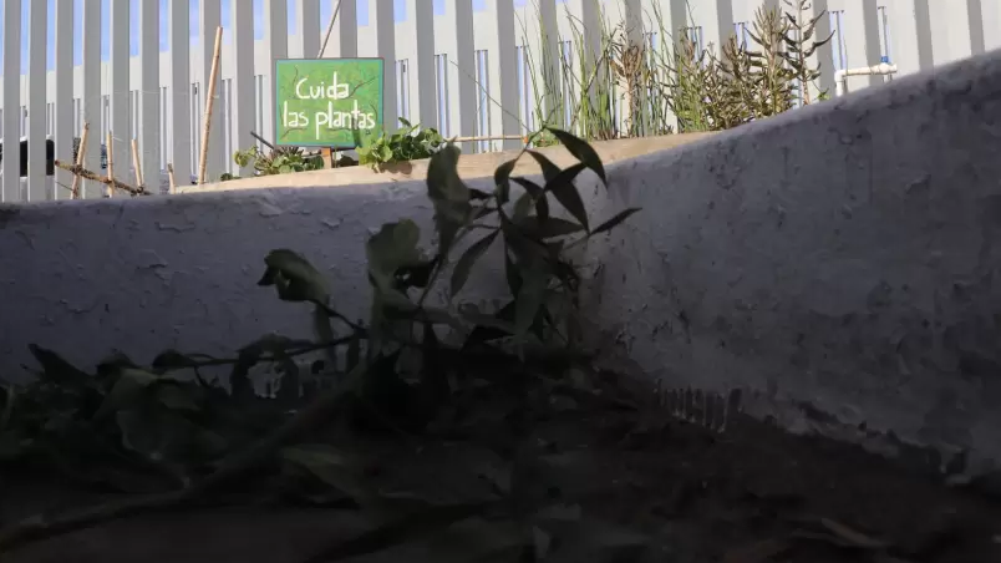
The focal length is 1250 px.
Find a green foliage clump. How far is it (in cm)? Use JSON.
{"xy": [677, 76], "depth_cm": 454.1}
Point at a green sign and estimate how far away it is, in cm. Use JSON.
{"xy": [328, 101], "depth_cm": 491.2}
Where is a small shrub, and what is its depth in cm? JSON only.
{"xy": [400, 145], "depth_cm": 426.2}
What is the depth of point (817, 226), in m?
2.257
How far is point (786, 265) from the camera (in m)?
2.314
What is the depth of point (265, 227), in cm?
292.4
